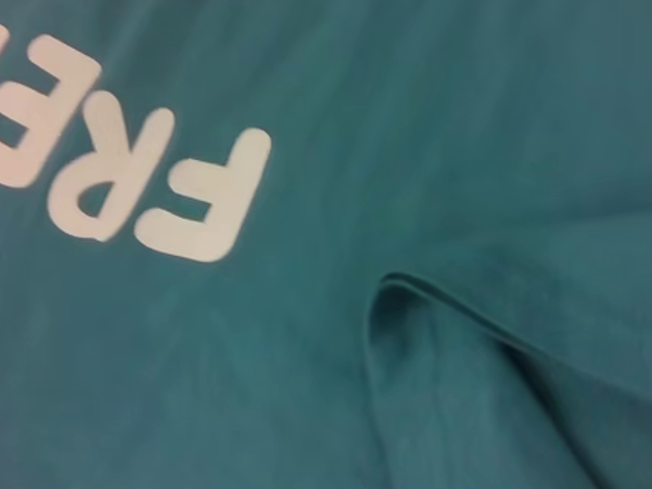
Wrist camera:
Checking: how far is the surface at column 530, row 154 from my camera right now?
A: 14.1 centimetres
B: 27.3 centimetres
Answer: B
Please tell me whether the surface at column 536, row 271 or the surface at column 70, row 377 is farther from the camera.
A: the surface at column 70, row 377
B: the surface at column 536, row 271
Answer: A
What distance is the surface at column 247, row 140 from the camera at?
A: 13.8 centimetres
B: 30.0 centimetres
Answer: B
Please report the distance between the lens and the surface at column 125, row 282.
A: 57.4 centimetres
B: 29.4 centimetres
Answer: B
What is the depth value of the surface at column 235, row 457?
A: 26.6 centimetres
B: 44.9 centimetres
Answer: A
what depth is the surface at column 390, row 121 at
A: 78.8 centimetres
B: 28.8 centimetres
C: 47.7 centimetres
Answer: B
